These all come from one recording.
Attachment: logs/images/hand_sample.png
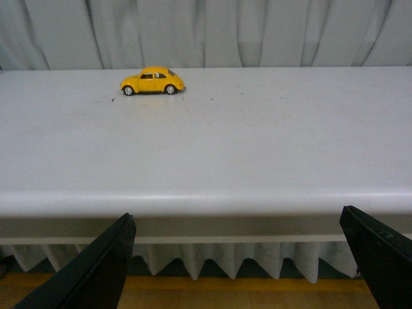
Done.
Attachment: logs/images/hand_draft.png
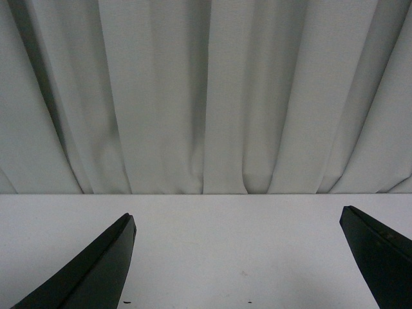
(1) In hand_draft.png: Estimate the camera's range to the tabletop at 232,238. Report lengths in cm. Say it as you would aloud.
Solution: Forty-two centimetres.
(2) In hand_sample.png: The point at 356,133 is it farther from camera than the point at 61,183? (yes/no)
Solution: Yes.
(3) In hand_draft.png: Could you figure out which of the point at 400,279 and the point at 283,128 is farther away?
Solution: The point at 283,128.
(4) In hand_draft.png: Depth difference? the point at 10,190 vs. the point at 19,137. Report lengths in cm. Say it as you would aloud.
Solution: Eight centimetres.
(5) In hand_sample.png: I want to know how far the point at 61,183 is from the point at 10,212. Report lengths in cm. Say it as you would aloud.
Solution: Five centimetres.
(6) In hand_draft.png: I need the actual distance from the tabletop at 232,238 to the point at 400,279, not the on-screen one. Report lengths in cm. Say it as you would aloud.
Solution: Thirty-seven centimetres.
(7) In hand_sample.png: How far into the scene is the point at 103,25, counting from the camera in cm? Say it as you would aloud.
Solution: Fifty-seven centimetres.
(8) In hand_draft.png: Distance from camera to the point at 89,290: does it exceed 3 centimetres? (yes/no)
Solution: Yes.
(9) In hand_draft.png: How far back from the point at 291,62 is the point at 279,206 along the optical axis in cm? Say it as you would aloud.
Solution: Thirteen centimetres.
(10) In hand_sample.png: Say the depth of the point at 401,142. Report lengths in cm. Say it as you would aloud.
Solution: Thirty-three centimetres.
